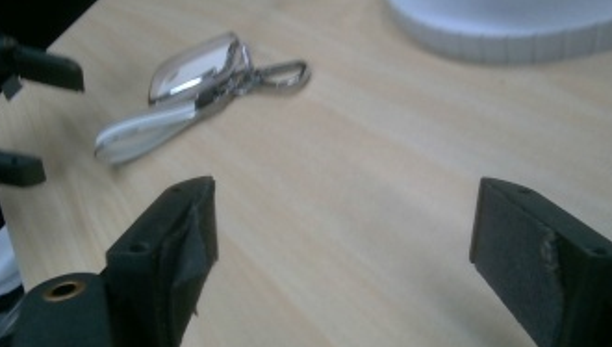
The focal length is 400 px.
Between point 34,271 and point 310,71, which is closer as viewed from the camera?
point 310,71

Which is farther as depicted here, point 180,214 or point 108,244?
point 108,244

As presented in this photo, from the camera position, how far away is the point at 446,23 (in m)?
0.18

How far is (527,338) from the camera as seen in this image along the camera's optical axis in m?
0.12

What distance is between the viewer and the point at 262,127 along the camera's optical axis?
8.71 inches

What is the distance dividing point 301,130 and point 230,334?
102 mm

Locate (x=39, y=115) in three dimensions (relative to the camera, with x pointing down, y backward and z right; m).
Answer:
(-0.051, -0.353, -0.234)

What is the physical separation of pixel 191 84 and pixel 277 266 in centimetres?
13.6

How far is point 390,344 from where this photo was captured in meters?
0.14

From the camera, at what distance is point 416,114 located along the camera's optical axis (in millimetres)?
181

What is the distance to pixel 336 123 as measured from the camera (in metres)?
0.20

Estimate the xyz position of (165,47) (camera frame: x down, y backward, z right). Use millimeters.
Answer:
(-98, -312, -108)

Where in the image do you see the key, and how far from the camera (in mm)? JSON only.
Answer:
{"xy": [197, 67], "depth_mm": 256}

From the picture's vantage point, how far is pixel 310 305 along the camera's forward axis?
0.525ft

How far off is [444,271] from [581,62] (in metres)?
0.10

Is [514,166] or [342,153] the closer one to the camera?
[514,166]

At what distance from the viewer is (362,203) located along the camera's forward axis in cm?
17.2
